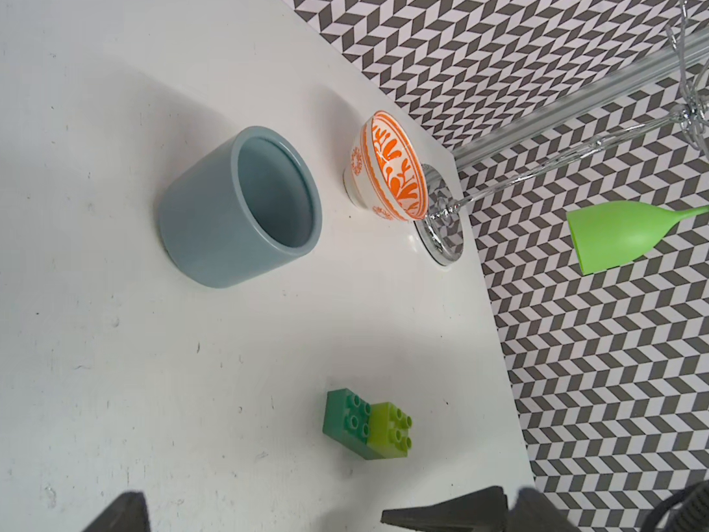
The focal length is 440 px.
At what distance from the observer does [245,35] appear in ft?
1.350

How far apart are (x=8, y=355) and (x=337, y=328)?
0.864 ft

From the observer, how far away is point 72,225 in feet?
0.711

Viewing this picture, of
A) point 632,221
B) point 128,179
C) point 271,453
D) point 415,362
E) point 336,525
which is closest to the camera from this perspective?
point 128,179

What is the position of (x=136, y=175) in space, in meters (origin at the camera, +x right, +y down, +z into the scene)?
(-0.137, -0.053, 0.259)

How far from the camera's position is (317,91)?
1.660 feet

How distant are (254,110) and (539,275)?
0.631m

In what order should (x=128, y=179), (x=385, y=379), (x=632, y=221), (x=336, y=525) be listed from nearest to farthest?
1. (x=128, y=179)
2. (x=336, y=525)
3. (x=385, y=379)
4. (x=632, y=221)

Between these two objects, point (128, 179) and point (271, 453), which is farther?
point (271, 453)

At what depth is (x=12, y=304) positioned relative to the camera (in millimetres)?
184

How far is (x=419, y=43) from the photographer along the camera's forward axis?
621 mm

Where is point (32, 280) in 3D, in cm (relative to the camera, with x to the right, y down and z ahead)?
(-15.6, 0.7, 19.4)

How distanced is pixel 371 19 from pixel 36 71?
43.9 cm

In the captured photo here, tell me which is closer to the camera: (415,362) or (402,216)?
(402,216)

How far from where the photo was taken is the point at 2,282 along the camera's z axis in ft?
0.600

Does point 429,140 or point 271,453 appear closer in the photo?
point 271,453

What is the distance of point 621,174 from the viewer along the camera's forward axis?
2.582 feet

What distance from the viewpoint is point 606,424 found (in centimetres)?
75.3

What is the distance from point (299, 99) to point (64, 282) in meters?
0.328

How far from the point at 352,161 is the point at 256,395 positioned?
0.828 feet

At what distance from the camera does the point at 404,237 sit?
0.596 meters

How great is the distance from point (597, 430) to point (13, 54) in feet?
2.837

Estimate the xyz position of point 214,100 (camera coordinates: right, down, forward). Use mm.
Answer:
(-116, -129, 347)
